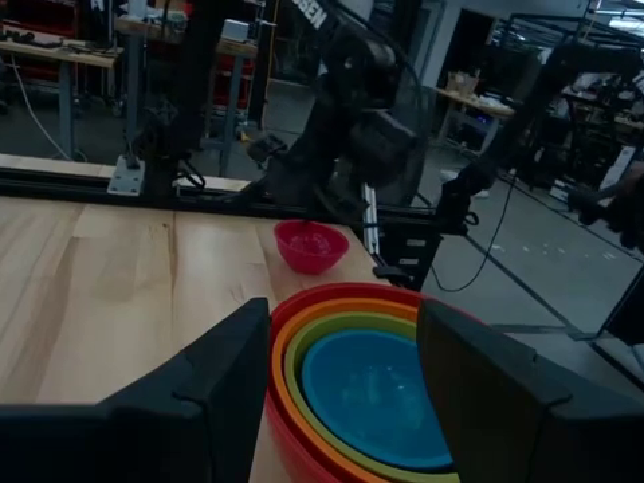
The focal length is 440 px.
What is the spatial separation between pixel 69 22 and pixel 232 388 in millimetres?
3759

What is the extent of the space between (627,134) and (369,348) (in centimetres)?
563.7

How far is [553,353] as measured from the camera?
7.370 ft

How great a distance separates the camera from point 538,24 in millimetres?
5153

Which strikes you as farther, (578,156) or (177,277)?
(578,156)

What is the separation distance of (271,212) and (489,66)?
5299 mm

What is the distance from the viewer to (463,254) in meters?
3.111

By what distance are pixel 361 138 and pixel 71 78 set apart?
2946 mm

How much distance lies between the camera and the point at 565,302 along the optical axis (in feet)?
9.097

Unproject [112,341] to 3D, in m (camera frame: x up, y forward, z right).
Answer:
(-0.105, 0.447, -0.220)

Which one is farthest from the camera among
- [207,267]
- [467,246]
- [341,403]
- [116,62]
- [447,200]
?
[467,246]

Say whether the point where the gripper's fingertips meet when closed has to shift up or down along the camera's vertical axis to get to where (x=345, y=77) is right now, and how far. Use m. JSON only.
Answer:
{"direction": "up", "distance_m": 0.202}

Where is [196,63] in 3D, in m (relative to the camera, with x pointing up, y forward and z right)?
(0.258, 0.626, -0.182)

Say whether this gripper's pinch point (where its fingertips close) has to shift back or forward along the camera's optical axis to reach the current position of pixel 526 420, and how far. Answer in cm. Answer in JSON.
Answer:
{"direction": "back", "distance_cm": 4.6}

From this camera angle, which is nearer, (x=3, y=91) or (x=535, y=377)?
(x=535, y=377)

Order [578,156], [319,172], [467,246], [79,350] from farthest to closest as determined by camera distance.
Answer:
[578,156] > [467,246] > [319,172] > [79,350]

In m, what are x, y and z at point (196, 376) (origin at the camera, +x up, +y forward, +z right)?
(-0.020, 0.064, -0.019)

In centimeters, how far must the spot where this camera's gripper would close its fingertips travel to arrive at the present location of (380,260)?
65.7

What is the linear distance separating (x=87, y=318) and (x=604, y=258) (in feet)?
13.567

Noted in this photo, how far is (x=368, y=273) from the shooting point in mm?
707

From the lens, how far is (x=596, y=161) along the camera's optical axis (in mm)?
4864

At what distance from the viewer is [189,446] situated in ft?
0.164

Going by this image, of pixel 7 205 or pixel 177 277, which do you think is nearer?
pixel 177 277

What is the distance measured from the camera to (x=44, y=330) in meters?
0.437

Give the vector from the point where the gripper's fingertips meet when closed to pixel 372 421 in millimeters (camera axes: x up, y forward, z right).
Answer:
(-134, 260, 35)

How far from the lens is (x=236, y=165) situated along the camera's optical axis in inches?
137.44

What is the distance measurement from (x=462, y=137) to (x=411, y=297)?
525.0 cm
